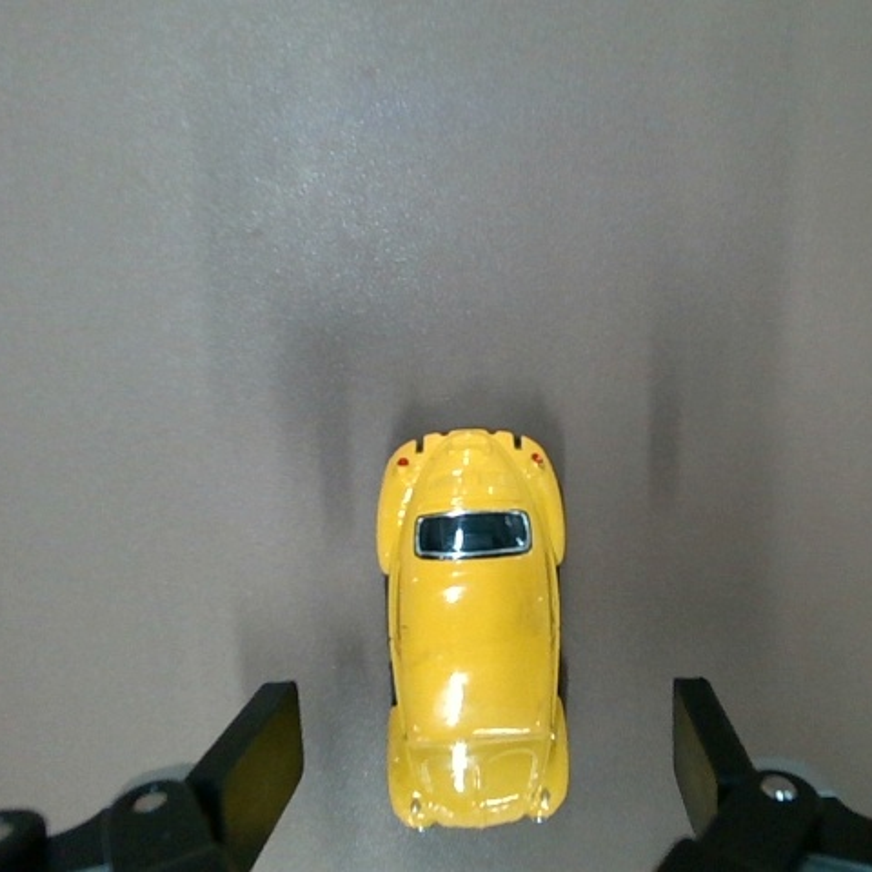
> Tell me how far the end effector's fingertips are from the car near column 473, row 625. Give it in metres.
0.017 m
